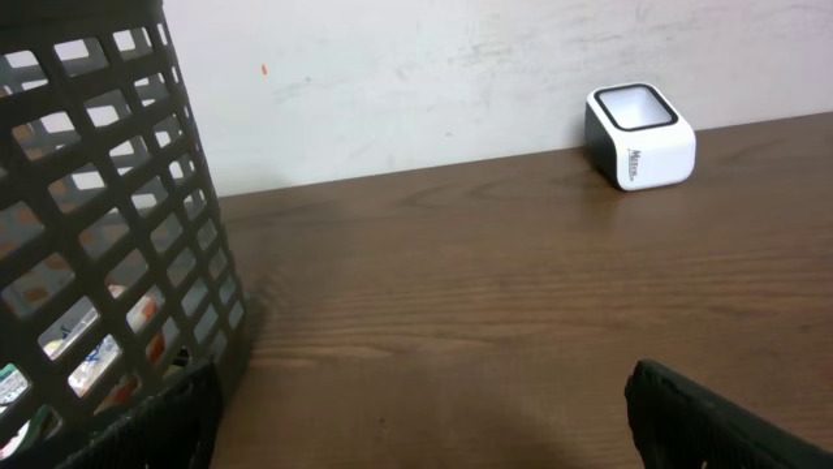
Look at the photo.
**I need the distance from the fingertips to the grey basket near (111, 209). Answer in centimeters. Number only.**
17.4

